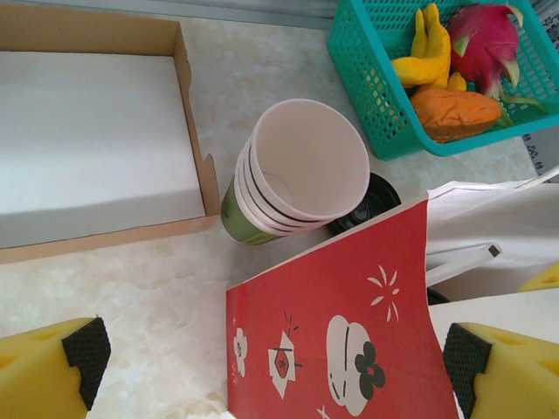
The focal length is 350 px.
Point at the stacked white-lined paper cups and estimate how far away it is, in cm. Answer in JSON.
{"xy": [301, 167], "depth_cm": 30.5}
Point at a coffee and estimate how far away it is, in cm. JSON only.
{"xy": [376, 197], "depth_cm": 40.9}
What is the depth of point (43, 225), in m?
0.291
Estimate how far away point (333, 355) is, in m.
0.158
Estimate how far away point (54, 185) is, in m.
0.303
